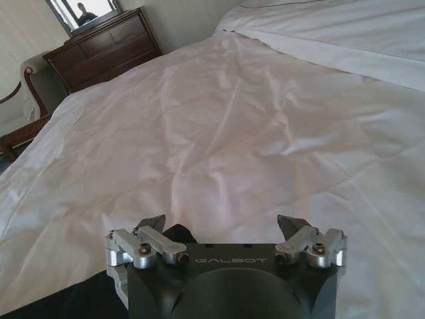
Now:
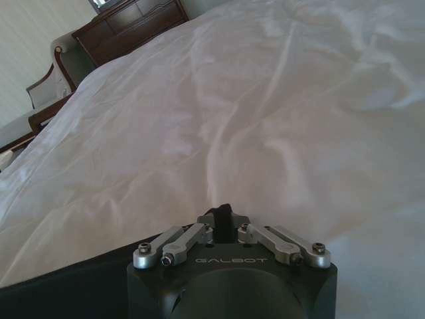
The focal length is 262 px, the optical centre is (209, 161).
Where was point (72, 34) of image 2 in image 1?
[43, 56]
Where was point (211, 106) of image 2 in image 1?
[176, 143]
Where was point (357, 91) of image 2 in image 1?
[266, 141]
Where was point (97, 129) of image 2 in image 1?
[82, 157]
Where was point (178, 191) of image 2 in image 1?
[151, 206]
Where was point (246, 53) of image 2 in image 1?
[204, 100]
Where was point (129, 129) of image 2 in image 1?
[111, 158]
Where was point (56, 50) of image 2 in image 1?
[26, 71]
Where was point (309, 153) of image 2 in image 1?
[233, 181]
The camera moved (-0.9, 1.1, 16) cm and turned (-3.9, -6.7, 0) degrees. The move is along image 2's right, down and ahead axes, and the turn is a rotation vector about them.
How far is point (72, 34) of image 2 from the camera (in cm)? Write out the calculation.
In image 1: (43, 56)
Lens distortion: small
With the camera's turn undone = (43, 56) rotated by (3.9, 6.7, 0) degrees = (79, 42)
Disparity in y = 42 - 34 = 8 px, too small to triangulate
Depth ≈ 264.7 cm
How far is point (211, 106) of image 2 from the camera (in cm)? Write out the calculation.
In image 1: (176, 143)
Lens distortion: small
With the camera's turn undone = (176, 143) rotated by (3.9, 6.7, 0) degrees = (207, 125)
Disparity in y = 125 - 106 = 19 px
Pixels from centre = 125 - 161 = -36 px
Depth = (focal length × move down - pixels from centre × move ahead) / disparity = (262 × 1.1 - (-36) × 16) / 19 = (288.2 - (-576)) / 19 = 864.2 / 19 = 45.5 cm
